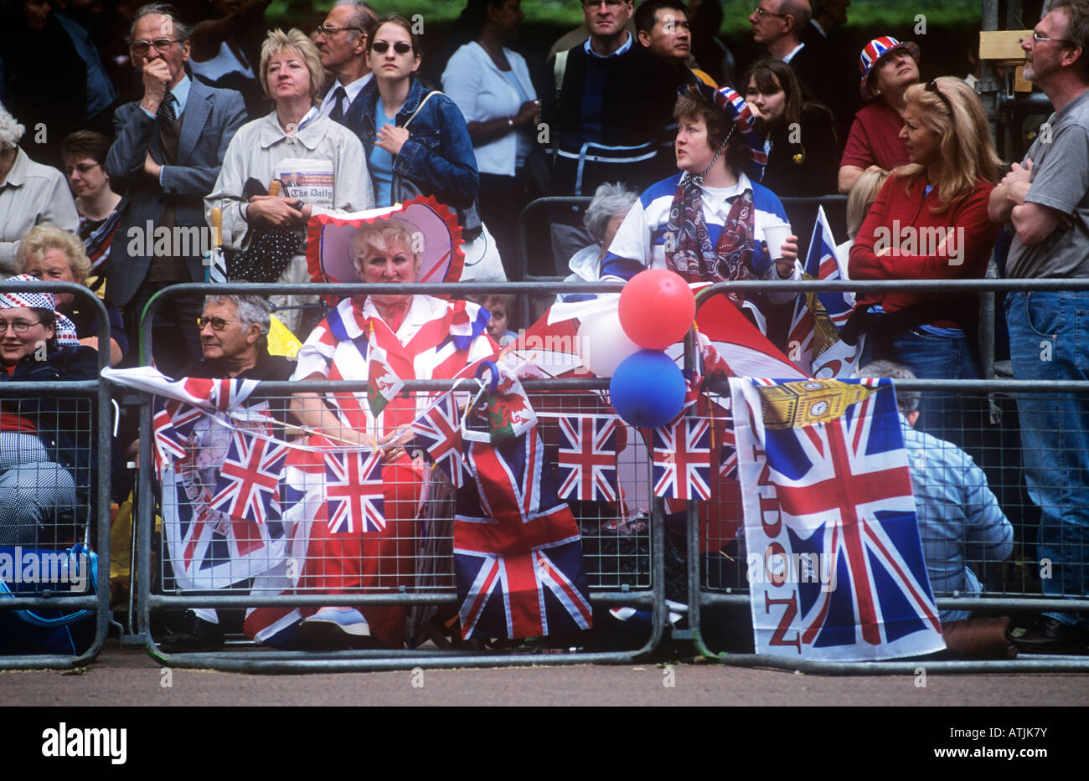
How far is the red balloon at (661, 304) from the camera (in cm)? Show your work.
Endpoints: (657, 269), (657, 350)
True size ≈ 31.1 cm
Size in pixels = 350 − 269 = 81 px
Focal length ≈ 2510 px
Distance = focal length × true size ÷ size in pixels = 2510 × 31.1 ÷ 81 = 963.7 cm
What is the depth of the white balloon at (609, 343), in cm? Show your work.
Endpoints: (583, 319), (615, 370)
True size ≈ 24.3 cm
Size in pixels = √((615 − 583)² + (370 − 319)²) = 60 px
Distance = focal length × true size ÷ size in pixels = 2510 × 24.3 ÷ 60 = 1016.5 cm
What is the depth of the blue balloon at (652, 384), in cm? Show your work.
Endpoints: (648, 349), (648, 428)
True size ≈ 30.0 cm
Size in pixels = 428 − 349 = 79 px
Distance = focal length × true size ÷ size in pixels = 2510 × 30.0 ÷ 79 = 953.2 cm
